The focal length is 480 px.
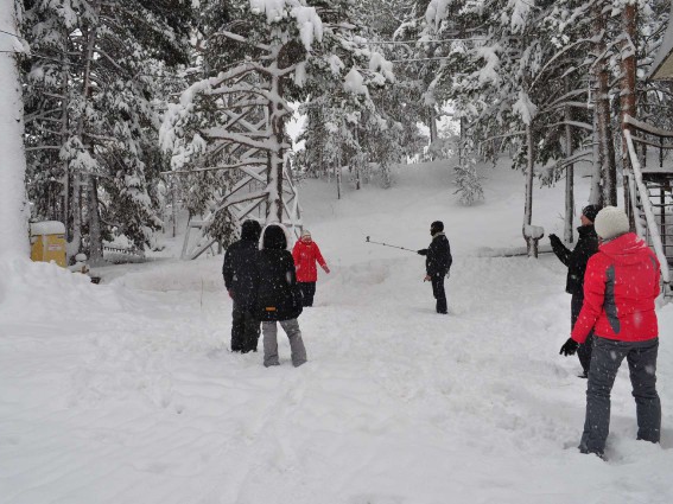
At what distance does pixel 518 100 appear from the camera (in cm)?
1639

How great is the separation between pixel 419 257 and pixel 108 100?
39.2ft

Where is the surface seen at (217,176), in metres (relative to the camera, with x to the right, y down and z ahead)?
(-3.97, -2.54, 15.95)

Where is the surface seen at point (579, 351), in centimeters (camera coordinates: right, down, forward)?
(273, 112, 550)

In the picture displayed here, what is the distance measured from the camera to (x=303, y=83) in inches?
508

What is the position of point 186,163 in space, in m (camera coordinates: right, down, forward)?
(-4.01, -2.38, 12.76)

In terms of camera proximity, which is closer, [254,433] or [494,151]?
[254,433]

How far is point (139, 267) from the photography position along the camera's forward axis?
17.2 meters

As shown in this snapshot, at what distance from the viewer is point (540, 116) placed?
696 inches

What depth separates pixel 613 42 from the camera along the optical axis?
38.2ft

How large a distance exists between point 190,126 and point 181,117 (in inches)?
14.4

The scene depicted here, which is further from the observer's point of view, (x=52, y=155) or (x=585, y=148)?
(x=585, y=148)

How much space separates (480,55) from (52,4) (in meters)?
12.9

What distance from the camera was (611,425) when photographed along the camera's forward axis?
4.13m

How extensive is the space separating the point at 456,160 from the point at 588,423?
3422 centimetres

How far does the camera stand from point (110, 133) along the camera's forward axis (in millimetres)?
16220

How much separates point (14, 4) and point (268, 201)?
23.2ft

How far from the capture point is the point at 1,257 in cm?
846

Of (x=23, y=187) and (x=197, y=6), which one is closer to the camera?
(x=23, y=187)

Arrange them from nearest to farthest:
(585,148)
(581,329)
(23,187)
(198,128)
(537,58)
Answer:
1. (581,329)
2. (23,187)
3. (198,128)
4. (537,58)
5. (585,148)

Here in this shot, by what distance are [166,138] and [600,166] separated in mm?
12397

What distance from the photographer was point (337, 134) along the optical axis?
28654 millimetres

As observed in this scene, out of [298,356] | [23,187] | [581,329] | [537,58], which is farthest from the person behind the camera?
[537,58]
